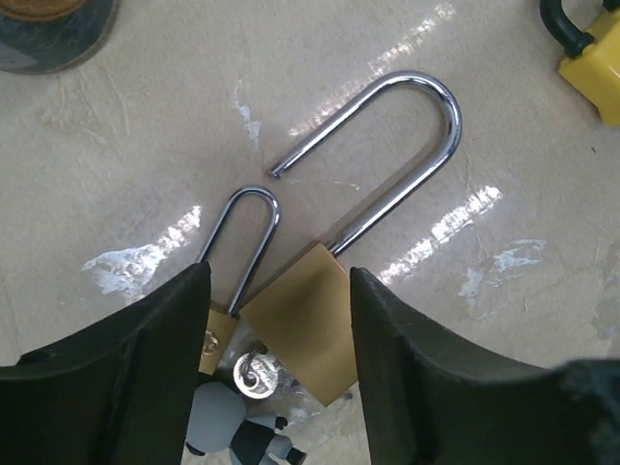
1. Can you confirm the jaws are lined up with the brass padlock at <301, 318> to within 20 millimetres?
No.
